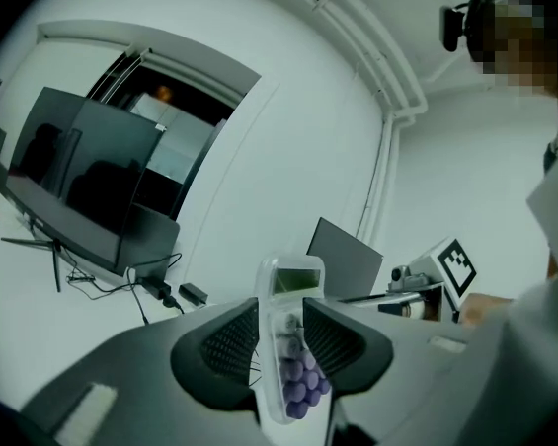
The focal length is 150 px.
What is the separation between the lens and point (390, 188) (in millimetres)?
1141

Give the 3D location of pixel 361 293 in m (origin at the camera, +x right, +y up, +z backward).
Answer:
(0.475, -0.405, -0.731)

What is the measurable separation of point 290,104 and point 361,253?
88.6cm

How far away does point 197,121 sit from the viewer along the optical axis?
68.9 cm

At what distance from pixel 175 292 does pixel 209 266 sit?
185 mm

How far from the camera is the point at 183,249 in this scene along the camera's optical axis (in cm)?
50.9

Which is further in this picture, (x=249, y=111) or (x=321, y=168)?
(x=321, y=168)

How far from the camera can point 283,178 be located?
717 mm

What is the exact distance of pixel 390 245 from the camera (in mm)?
1034

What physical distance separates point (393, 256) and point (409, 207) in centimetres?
44.3

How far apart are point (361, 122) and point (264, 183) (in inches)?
41.80

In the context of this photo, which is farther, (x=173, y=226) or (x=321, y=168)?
(x=321, y=168)

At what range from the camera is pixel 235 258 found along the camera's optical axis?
24.93 inches

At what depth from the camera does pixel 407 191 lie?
1.06 m

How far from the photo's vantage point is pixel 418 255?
0.84m

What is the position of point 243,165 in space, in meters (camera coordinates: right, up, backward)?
(-0.154, 0.250, -0.616)

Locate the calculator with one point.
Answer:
(291, 351)

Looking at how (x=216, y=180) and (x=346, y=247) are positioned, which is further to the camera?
(x=346, y=247)
